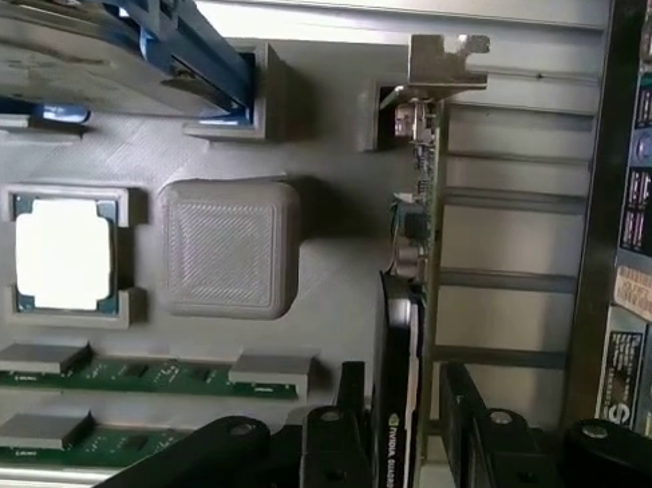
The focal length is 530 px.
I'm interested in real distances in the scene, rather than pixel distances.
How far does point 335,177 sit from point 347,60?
54 millimetres

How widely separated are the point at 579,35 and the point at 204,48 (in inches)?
7.14

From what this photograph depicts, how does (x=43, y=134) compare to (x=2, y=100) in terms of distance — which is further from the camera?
(x=43, y=134)

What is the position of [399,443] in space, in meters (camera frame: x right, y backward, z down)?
(0.026, -0.184, 0.070)

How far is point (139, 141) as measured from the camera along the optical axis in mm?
250

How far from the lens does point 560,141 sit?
0.243 m

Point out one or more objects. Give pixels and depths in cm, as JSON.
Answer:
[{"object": "tray", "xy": [338, 227], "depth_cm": 25.0}, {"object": "gpu", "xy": [396, 321], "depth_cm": 17.8}]

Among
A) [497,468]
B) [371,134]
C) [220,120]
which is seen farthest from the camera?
[220,120]

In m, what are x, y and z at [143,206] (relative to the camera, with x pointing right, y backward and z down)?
(-0.085, -0.254, -0.018)

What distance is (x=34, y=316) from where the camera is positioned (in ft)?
0.829

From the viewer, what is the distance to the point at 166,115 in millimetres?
242

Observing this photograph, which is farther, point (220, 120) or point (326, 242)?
point (326, 242)

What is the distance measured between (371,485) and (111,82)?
0.141 meters

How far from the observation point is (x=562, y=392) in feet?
0.820

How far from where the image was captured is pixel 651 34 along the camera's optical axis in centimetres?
20.8

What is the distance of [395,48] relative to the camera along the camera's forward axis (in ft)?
0.781

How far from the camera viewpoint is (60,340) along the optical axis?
264 mm

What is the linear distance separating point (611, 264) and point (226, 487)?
206 millimetres
